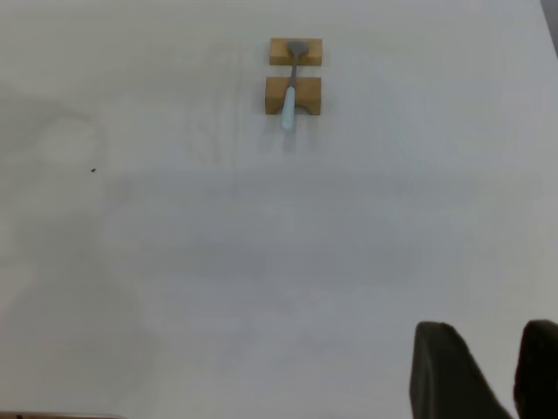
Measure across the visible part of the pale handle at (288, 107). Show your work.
Real size: about 4.6 cm
Edge pixels: (287, 130), (289, 87)
Apparent size = sqrt((289 - 287)^2 + (130 - 87)^2) = 43 px
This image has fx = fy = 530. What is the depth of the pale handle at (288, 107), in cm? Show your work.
Distance = focal length * real size / apparent size = 530 * 4.6 / 43 = 56.7 cm
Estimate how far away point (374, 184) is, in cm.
54.5
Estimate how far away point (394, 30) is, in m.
0.655
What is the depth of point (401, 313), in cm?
47.7
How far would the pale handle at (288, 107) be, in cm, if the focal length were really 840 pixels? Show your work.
Distance = focal length * real size / apparent size = 840 * 4.6 / 43 = 89.9 cm
